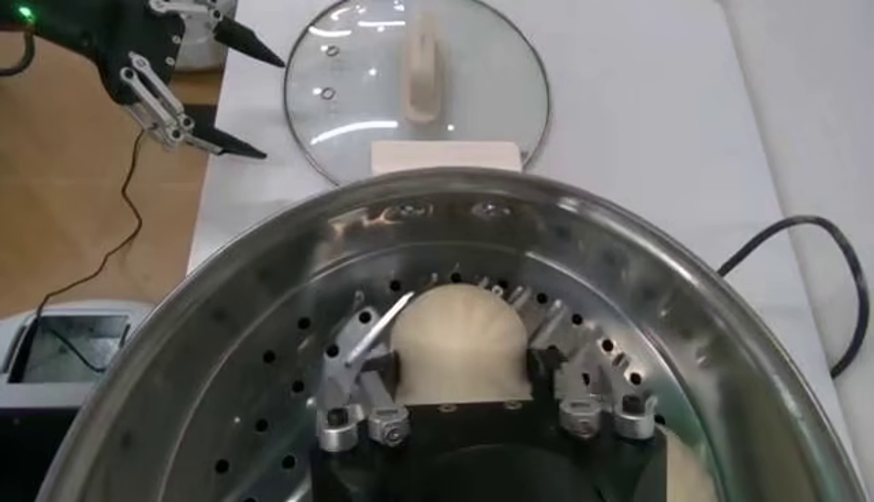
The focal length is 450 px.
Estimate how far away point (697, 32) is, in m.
0.52
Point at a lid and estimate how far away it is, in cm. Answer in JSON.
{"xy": [344, 77], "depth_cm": 44.8}
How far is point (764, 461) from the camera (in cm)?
18.5
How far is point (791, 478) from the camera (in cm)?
17.6
